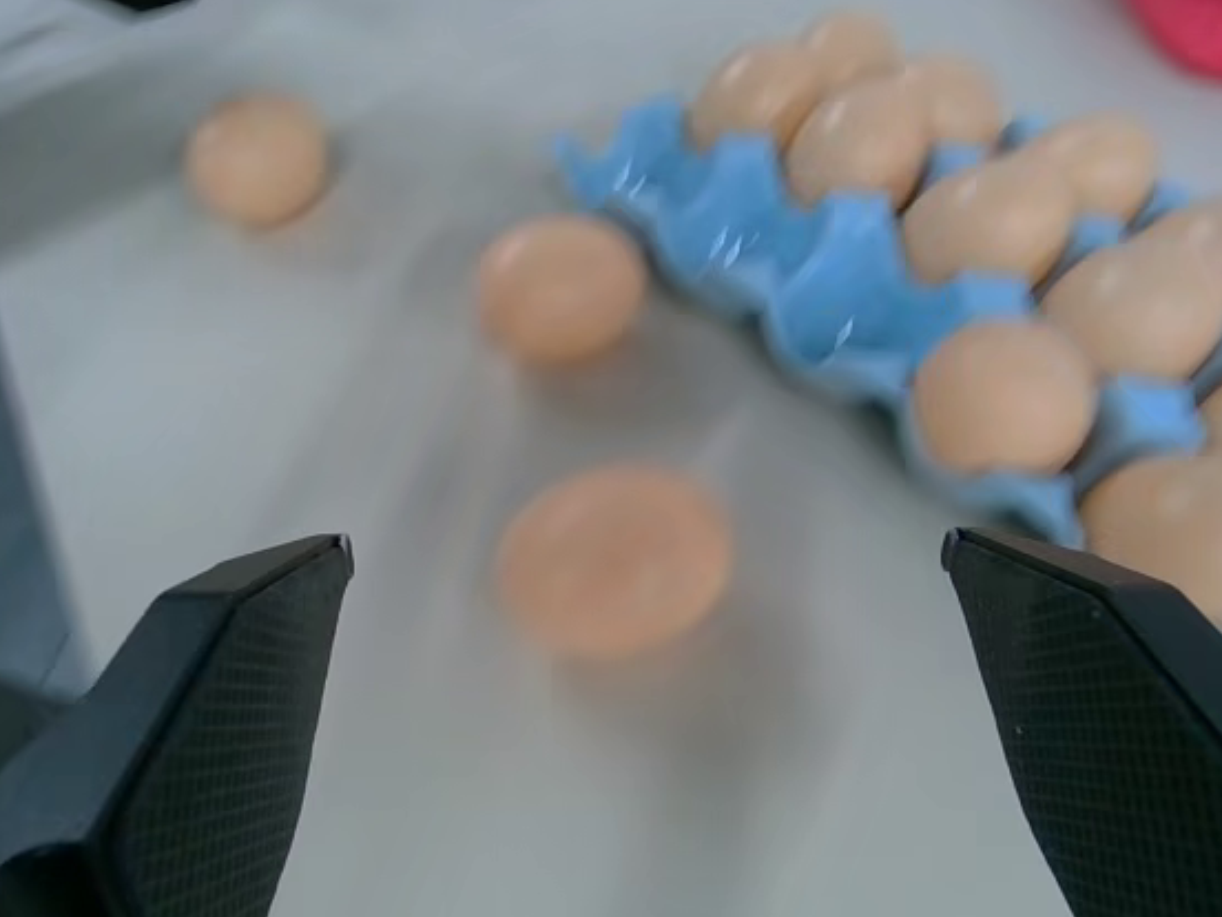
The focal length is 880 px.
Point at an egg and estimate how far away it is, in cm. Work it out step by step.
Position in the image: (1003, 393)
Endpoints: (913, 397), (1096, 397)
Apparent size = 1096 - 913 = 183 px
Physical size ≈ 4.2 cm
Depth = focal length · physical size / apparent size = 880 · 4.2 / 183 = 20.2 cm
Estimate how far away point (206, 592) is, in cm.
7.4
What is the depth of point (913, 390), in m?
0.213
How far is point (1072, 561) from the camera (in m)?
0.085
